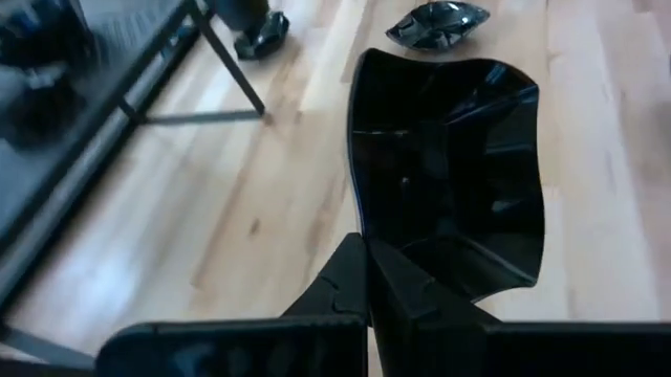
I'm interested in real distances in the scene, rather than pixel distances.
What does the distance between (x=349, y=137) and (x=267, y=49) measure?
16.65 inches

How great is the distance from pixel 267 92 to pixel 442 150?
1.155 ft

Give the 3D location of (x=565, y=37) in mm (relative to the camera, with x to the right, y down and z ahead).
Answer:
(227, -154, 335)

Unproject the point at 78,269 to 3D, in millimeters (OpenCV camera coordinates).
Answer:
(-295, 89, 381)

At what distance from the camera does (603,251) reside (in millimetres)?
225

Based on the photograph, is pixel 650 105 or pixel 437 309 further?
pixel 650 105

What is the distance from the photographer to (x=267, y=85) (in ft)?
1.49

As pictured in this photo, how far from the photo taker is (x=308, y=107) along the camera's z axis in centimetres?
40.3

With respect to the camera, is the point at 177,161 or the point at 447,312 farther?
the point at 177,161

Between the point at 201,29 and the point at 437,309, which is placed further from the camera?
the point at 201,29

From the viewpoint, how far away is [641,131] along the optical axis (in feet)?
0.85

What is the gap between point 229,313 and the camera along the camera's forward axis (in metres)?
0.29

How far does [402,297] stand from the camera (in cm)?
6.8

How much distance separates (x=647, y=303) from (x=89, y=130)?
37.8 cm

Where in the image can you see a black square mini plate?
(451,178)

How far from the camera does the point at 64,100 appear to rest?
0.852 feet

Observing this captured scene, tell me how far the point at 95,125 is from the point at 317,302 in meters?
0.25

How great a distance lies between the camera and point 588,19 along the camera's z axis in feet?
1.11
